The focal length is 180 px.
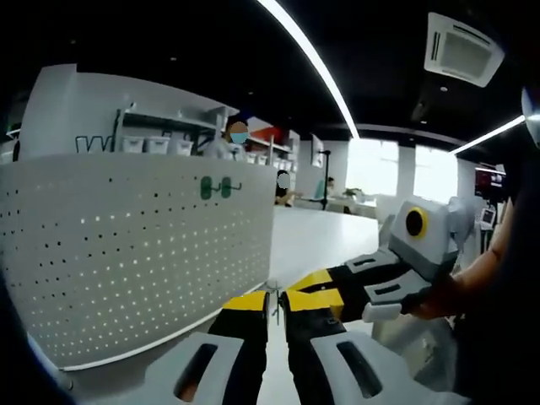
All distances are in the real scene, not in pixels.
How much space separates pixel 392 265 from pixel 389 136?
228.37 inches

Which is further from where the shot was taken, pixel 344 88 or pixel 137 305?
pixel 344 88

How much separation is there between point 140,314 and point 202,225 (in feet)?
0.723

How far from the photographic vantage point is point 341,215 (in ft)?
5.952

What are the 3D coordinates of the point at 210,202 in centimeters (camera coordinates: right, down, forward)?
(-12.1, -0.7, 33.6)

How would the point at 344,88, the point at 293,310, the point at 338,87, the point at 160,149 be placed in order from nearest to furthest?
the point at 293,310 < the point at 160,149 < the point at 338,87 < the point at 344,88

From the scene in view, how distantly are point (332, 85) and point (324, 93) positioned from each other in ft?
2.970

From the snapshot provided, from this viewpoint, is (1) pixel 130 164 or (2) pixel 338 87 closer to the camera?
(1) pixel 130 164

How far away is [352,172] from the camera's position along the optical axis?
4917mm

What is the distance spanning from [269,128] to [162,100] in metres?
2.981

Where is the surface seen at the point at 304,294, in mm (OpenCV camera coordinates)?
(19, 51, 96)

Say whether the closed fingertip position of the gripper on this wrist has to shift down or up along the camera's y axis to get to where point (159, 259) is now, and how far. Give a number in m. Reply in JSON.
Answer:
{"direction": "down", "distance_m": 0.040}

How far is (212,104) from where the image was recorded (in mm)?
2865

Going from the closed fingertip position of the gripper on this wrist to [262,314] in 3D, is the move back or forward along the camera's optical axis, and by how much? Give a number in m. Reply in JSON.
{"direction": "back", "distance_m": 0.049}

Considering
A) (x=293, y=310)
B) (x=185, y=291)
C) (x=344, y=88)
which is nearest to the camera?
(x=293, y=310)

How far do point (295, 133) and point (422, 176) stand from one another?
4122mm

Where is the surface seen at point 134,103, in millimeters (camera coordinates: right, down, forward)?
(-1593, -1192, 1341)

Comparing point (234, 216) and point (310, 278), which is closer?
point (310, 278)

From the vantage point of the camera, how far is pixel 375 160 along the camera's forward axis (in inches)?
181.63

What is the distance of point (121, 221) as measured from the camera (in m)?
0.193

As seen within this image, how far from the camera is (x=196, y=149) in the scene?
2.874 meters

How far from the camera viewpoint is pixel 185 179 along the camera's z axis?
0.281 meters

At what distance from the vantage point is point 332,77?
1.916 meters

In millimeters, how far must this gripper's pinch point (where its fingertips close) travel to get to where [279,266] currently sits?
595

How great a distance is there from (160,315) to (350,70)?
11.191 feet

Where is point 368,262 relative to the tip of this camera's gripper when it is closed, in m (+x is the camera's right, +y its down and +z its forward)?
(0.096, 0.004, 0.027)

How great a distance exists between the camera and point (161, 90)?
6.463 ft
